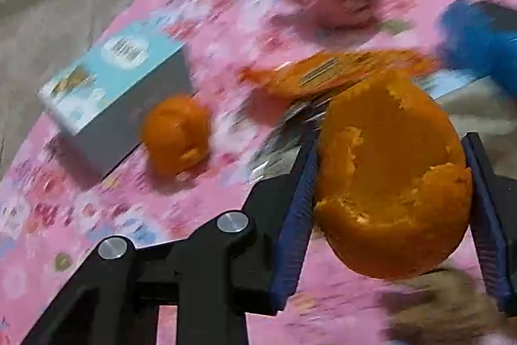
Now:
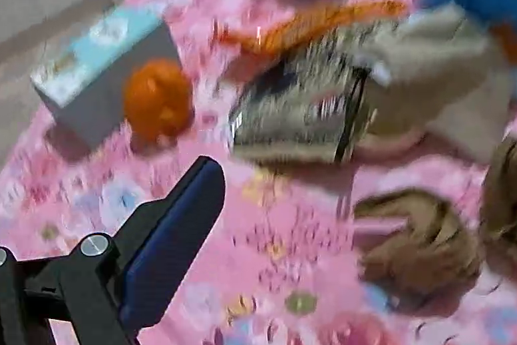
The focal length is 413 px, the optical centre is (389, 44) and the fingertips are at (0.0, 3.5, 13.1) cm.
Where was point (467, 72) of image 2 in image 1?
[495, 150]
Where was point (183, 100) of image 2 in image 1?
[204, 138]
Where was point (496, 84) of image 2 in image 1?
out of view
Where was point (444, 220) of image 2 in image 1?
[464, 290]
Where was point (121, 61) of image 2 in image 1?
[138, 87]
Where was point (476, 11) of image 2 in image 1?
[507, 90]
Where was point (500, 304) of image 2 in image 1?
out of view
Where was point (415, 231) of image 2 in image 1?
[437, 298]
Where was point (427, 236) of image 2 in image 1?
[449, 303]
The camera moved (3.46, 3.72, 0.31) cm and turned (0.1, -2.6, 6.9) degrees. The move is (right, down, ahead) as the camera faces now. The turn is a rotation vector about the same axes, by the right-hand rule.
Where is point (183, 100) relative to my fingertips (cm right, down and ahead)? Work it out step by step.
Same point in image 1: (204, 138)
Lens distortion: too large to triangulate
Estimated depth ≈ 23.9 cm
Right of the camera ≈ -13.2 cm
Down from the camera ≈ 3.6 cm
Offset = (right, down, depth) - fingertips = (-13.2, 3.6, 23.9) - (0.0, 3.5, 13.1) = (-13.2, 0.1, 10.8) cm
Between the fingers? no
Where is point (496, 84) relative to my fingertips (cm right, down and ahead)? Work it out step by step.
Same point in image 1: out of view, so can't triangulate
Estimated depth ≈ 22.2 cm
Right of the camera ≈ 5.9 cm
Down from the camera ≈ 2.2 cm
Offset = (right, down, depth) - fingertips = (5.9, 2.2, 22.2) - (0.0, 3.5, 13.1) = (5.9, -1.3, 9.1) cm
Between the fingers? no
